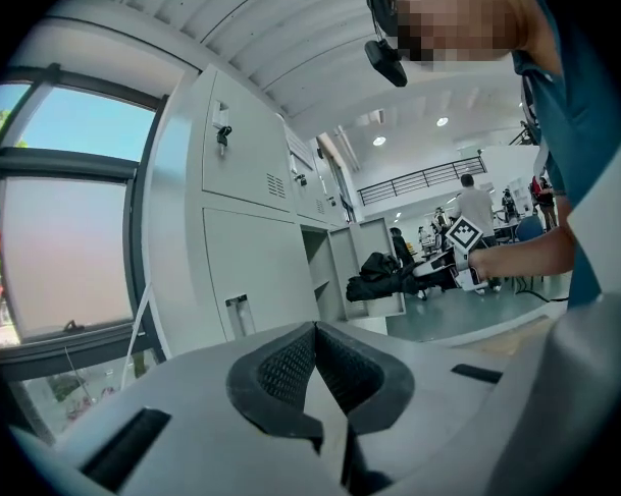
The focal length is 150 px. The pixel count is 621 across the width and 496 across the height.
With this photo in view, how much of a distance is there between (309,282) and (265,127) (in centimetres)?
51.7

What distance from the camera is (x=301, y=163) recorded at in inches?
23.76

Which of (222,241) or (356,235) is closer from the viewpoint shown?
(222,241)

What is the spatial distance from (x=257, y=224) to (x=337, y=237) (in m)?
0.447

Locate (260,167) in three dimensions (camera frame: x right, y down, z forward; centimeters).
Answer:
(-13.1, -21.0, 36.4)

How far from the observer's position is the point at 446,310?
147.1 cm

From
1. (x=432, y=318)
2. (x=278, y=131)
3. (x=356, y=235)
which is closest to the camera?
(x=278, y=131)

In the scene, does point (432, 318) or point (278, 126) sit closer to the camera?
point (278, 126)

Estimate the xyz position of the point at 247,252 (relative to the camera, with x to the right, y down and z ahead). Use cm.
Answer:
(-12.1, 0.8, 28.2)

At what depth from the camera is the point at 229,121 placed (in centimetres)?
28.4

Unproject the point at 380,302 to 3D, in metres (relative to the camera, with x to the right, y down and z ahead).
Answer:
(0.309, 0.244, 0.620)

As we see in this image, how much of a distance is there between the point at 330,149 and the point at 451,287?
18.399 ft

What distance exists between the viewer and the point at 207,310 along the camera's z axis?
0.622ft

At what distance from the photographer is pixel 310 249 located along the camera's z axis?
76.3cm

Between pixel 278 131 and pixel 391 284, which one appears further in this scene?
pixel 278 131

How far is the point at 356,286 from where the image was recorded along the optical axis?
1.484 ft

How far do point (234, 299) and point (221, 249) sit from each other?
0.087 m

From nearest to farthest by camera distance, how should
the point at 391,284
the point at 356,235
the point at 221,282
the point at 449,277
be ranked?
the point at 221,282 → the point at 449,277 → the point at 391,284 → the point at 356,235

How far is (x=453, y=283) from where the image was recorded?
28.5cm

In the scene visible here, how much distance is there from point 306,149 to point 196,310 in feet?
2.615

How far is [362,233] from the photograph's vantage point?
25.67 inches

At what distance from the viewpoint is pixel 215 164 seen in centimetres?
24.6

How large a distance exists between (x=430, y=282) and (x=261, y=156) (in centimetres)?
55.5
